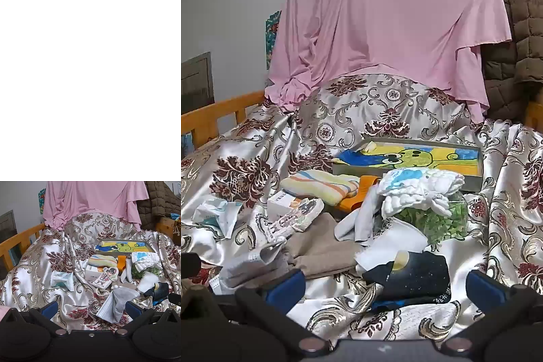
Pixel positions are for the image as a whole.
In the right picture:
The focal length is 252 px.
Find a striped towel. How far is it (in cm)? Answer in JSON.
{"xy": [322, 182], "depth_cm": 41.8}
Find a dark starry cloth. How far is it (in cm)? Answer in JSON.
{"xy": [413, 274], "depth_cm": 27.6}
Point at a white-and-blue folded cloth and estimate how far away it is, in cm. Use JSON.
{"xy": [420, 186], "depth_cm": 35.8}
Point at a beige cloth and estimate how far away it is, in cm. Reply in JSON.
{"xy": [322, 250], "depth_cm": 34.4}
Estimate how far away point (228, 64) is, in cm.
120.1
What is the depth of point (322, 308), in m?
0.24
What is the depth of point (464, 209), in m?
0.39
